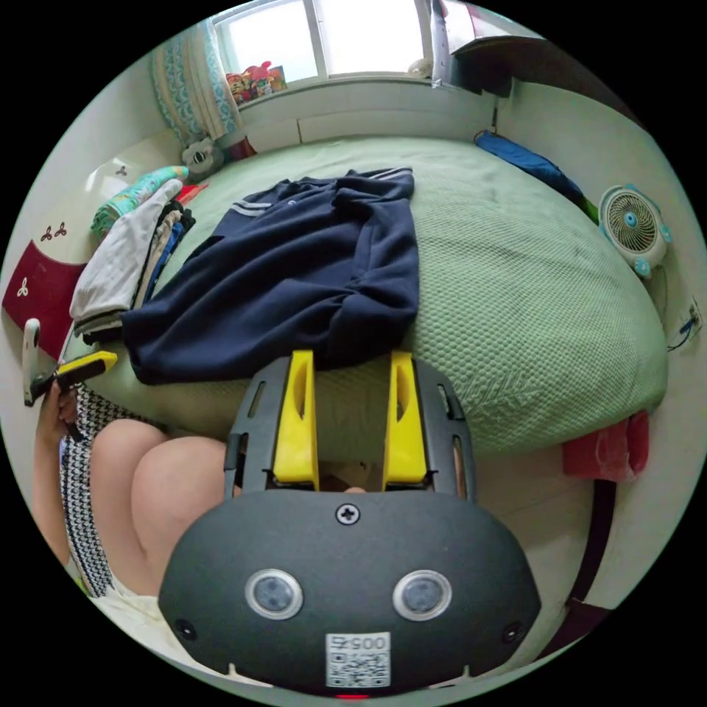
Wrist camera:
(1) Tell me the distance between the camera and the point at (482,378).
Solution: around 15.8 cm
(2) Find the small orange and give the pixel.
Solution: I don't see a small orange.
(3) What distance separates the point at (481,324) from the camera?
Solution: around 17.3 cm
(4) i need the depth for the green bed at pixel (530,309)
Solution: around 18.0 cm
